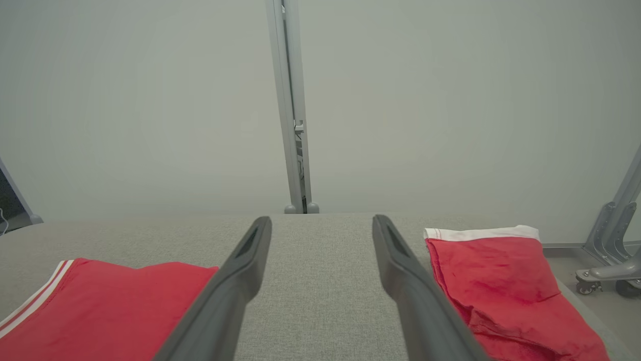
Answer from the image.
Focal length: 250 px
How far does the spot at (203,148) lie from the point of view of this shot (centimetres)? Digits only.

75.1

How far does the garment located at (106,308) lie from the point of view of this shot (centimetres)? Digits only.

24.1

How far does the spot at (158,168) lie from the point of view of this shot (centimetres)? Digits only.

77.8

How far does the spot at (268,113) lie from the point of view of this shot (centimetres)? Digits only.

71.0

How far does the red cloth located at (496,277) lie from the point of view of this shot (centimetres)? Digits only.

25.2

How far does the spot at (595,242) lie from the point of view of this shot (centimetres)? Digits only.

75.5

